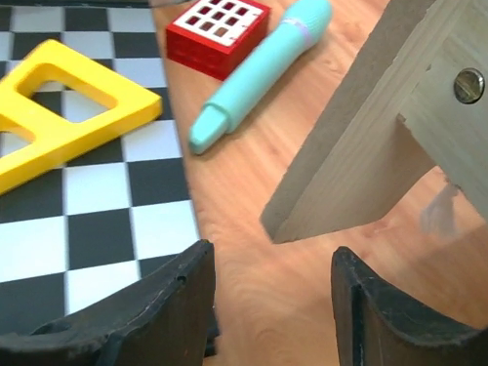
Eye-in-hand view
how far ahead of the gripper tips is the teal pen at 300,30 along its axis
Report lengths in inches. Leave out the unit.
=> 11.7
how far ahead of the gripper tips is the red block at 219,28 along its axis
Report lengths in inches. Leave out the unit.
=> 11.1
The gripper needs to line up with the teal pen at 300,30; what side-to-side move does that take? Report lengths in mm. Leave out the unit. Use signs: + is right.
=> 16
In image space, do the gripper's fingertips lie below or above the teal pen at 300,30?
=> below
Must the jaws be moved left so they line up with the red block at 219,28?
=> yes
